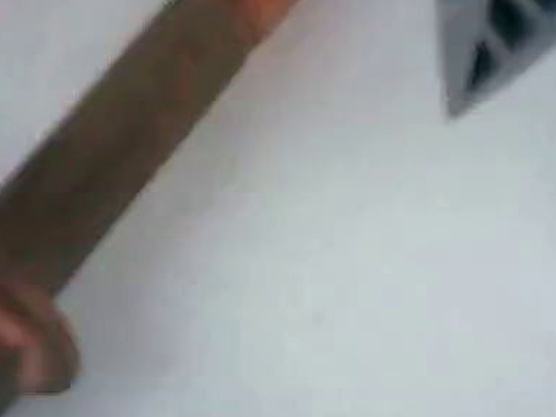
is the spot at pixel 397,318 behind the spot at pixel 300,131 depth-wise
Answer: Yes
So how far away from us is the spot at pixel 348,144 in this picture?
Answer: The range from the camera to the spot at pixel 348,144 is 142 millimetres.
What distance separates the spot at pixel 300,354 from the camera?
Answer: The spot at pixel 300,354 sits 162 millimetres from the camera.
